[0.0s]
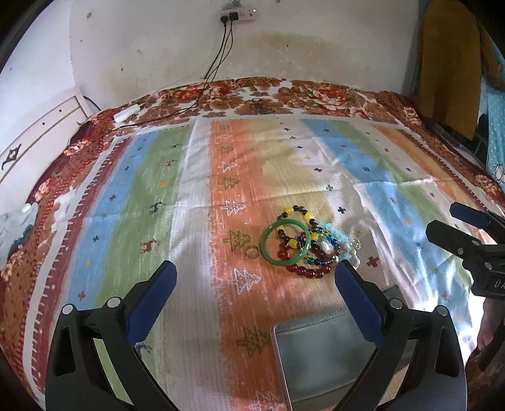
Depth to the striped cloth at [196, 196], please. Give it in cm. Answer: 35
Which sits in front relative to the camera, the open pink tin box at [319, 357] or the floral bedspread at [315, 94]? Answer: open pink tin box
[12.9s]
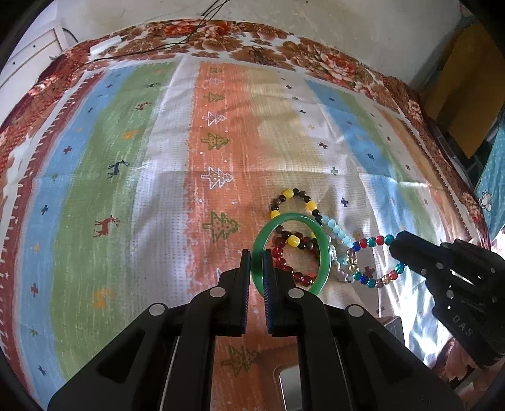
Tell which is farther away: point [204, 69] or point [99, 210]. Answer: point [204, 69]
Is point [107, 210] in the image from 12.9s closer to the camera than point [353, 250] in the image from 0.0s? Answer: yes
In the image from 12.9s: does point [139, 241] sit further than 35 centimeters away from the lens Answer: no
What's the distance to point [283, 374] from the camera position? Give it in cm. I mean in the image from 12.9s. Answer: 10
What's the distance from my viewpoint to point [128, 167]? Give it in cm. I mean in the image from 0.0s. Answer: 43
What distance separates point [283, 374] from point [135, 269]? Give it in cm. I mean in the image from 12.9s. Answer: 17
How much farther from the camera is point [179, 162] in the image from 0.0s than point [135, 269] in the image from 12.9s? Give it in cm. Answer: 27
